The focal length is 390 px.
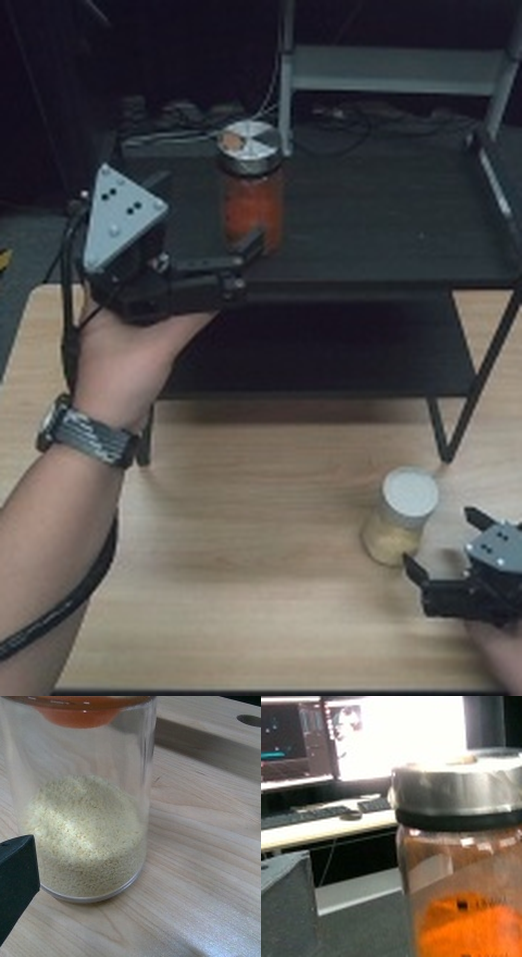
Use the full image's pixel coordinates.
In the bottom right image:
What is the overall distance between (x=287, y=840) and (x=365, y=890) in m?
0.426

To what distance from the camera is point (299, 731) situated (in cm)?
181.8

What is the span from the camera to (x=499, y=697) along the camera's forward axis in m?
2.269

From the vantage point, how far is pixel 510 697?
56.47 inches

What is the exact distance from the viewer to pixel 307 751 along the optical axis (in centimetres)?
184.0

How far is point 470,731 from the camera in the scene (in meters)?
2.243

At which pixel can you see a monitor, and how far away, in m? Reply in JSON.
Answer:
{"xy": [396, 734], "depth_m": 1.922}

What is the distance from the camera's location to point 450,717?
194.9 cm

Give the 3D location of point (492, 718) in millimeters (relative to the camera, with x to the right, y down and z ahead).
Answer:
(595, -638, 2276)

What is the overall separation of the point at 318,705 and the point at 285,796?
0.439 m

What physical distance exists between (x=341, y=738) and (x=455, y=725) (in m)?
0.556

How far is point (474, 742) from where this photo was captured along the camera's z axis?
2262 mm

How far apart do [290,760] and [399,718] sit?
0.528 m

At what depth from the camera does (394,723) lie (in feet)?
6.273

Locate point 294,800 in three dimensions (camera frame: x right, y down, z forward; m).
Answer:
(-0.441, -0.121, 1.971)
